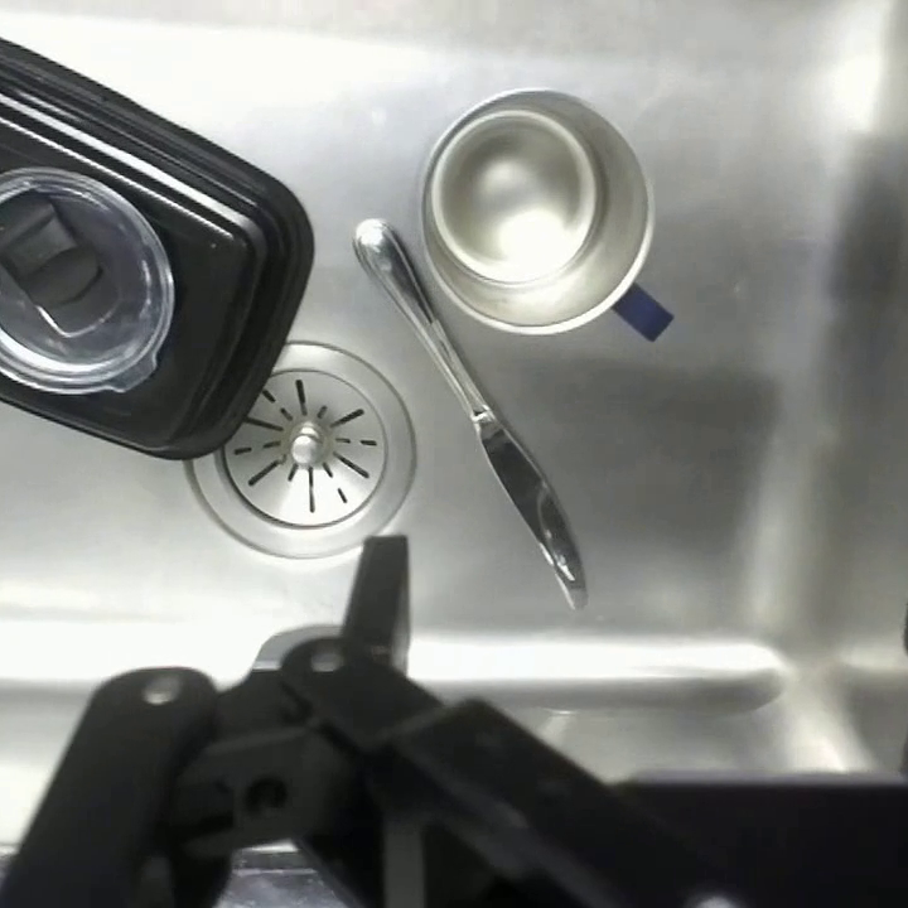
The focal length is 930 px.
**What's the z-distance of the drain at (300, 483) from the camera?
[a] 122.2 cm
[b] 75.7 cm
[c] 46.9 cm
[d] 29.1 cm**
[c]

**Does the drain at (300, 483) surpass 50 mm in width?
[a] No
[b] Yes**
[b]

